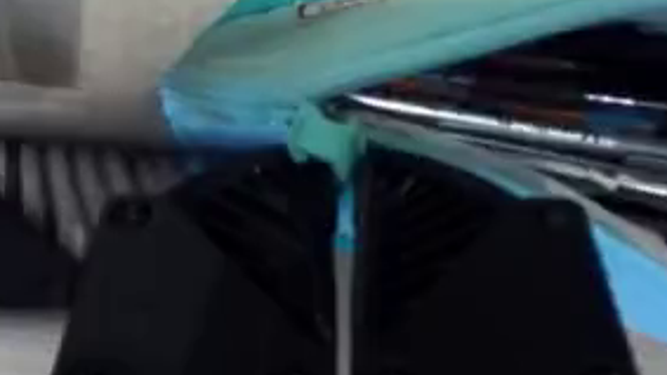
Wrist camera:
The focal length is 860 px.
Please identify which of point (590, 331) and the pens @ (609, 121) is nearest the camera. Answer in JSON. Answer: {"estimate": "point (590, 331)"}
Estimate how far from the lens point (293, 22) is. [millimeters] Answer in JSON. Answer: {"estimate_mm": 224}
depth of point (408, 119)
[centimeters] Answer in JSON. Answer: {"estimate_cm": 25.2}
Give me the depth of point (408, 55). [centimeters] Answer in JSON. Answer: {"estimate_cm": 19.3}
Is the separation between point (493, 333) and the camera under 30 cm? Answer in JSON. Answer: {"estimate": true}
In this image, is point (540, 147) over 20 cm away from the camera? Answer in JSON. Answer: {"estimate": true}
